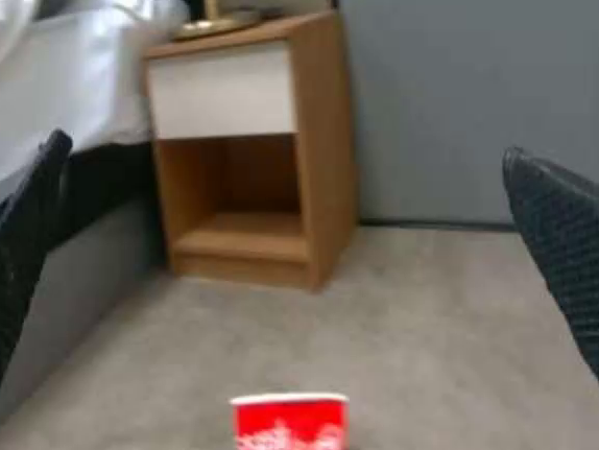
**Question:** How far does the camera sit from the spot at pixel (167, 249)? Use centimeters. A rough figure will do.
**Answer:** About 121 centimeters.

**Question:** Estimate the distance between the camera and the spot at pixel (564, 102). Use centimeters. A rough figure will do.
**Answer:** About 107 centimeters.

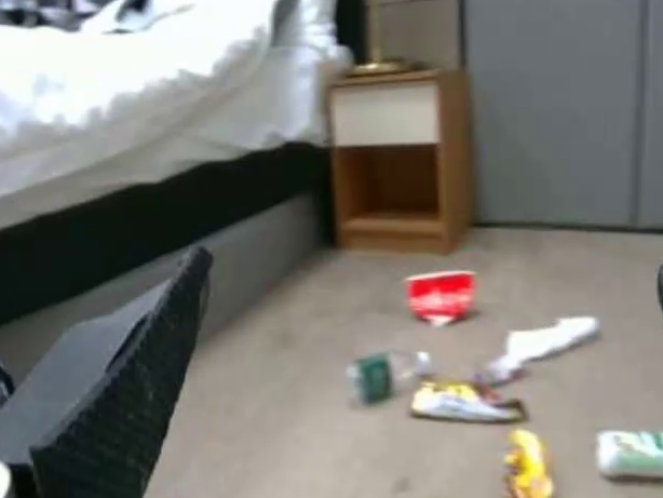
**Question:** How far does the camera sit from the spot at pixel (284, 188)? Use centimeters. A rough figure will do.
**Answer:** About 159 centimeters.

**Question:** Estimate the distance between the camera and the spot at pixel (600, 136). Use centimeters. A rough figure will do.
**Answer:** About 156 centimeters.

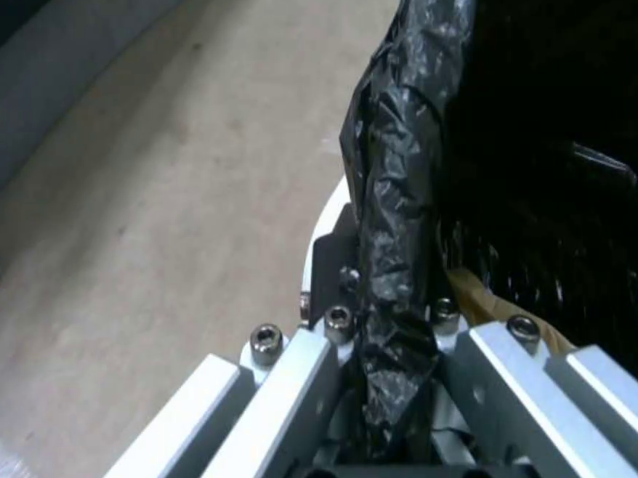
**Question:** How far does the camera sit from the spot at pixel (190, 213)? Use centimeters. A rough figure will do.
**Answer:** About 56 centimeters.

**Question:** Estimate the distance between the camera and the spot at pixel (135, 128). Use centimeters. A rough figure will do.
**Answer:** About 65 centimeters.

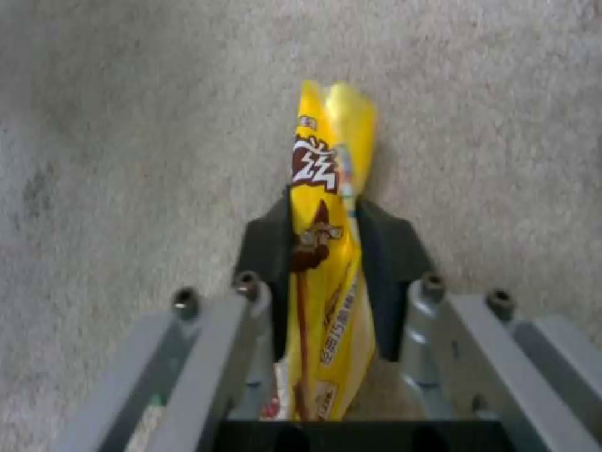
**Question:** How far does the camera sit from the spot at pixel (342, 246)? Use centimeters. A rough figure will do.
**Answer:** About 12 centimeters.

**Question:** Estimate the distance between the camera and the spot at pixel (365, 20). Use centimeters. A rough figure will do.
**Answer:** About 17 centimeters.

